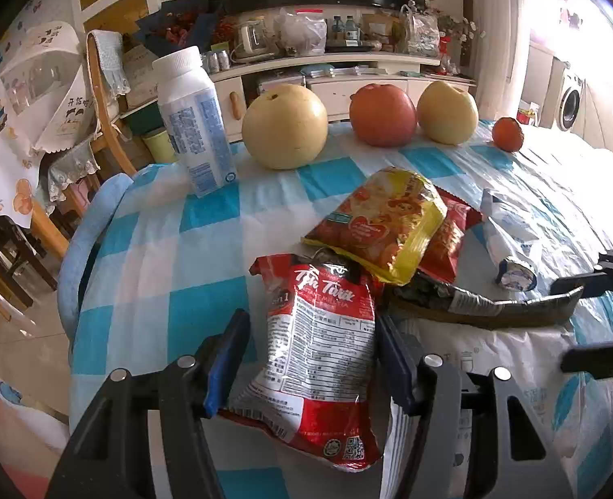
In camera coordinates, the red-and-silver sachet at (320, 346) has a depth of 89 mm.
As for the yellow packet at (389, 224) and point (371, 345), the farther away is the yellow packet at (389, 224).
Between point (461, 130) and point (290, 404), the greater distance from the camera belongs to point (461, 130).
The segment joining point (272, 413) and the yellow packet at (389, 224) has a length of 98 mm.
In camera coordinates, point (397, 185) has a depth of 131 mm.
Weighing point (302, 90) against point (168, 302) for camera distance, the nearer is point (168, 302).
The estimated distance from the red-and-silver sachet at (320, 346) to point (461, 130) is 280 mm.
